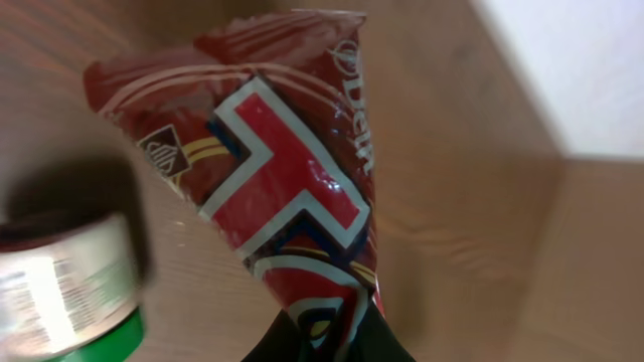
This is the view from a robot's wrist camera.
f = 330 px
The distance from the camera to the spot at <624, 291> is 64.5 centimeters.
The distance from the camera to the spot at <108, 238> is 17.5 centimeters.
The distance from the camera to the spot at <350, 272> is 7.4 centimeters.
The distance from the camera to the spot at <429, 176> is 45.6 centimeters.
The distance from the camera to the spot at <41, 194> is 20.2 centimeters.
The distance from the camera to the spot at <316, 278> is 7.2 centimeters.
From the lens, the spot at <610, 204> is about 70.5 centimeters away.
